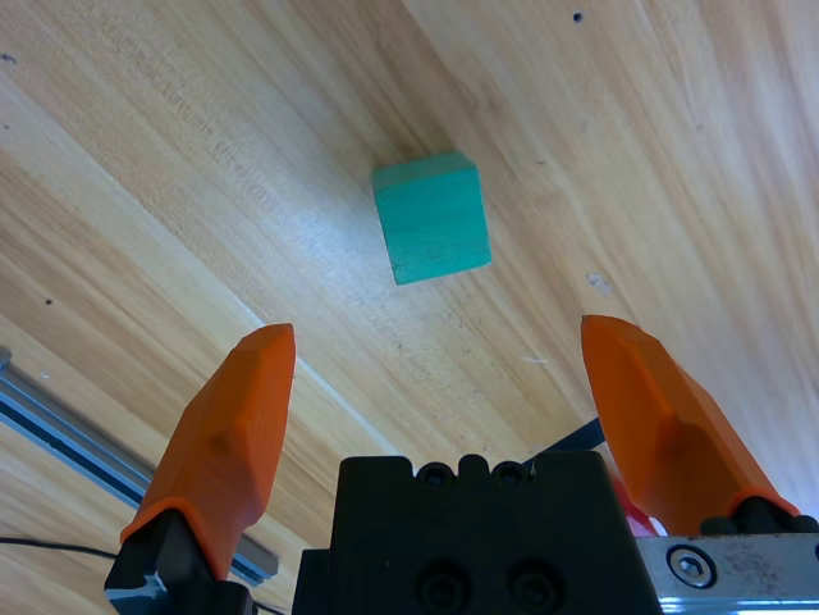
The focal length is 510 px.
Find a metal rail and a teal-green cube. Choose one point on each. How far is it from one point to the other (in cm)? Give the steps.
Metal rail: at (77, 437), depth ≈ 26.0 cm
Teal-green cube: at (431, 218), depth ≈ 19.3 cm
Difference across the image ≈ 20.8 cm
Depth difference = 26.0 - 19.3 = 6.7 cm
Straight-line distance = √(difference across the image² + depth difference²) = √(20.8² + 6.7²) = 21.9 cm
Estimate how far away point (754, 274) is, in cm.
26.3
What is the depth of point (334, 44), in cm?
20.0
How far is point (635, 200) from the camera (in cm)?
24.0
